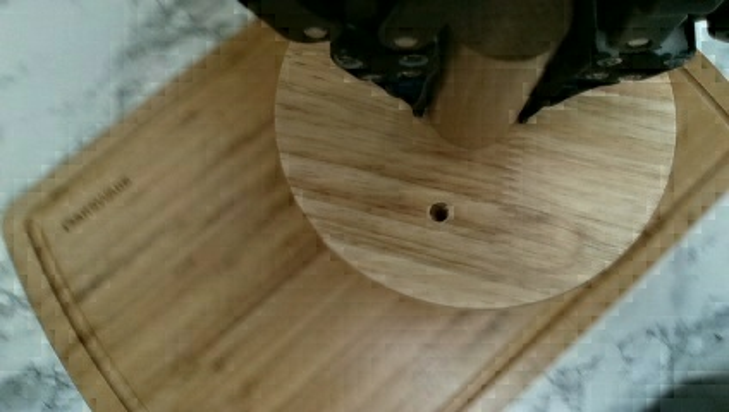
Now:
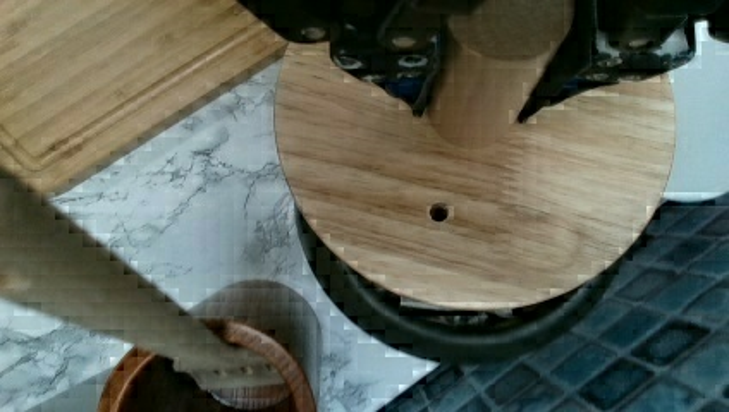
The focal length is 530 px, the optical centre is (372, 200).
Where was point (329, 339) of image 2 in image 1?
out of view
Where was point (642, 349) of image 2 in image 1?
out of view
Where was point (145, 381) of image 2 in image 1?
out of view
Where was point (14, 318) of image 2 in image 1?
out of view
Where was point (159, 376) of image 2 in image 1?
out of view
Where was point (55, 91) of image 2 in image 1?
out of view
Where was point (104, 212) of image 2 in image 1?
out of view
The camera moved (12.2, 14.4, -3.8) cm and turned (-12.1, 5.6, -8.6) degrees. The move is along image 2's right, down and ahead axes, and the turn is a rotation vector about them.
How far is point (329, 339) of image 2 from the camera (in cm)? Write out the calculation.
Match in image 1: out of view, so can't triangulate
Depth by eye: about 37.3 cm
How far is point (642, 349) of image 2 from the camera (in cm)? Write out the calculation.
Match in image 1: out of view, so can't triangulate
Depth by eye: about 26.7 cm
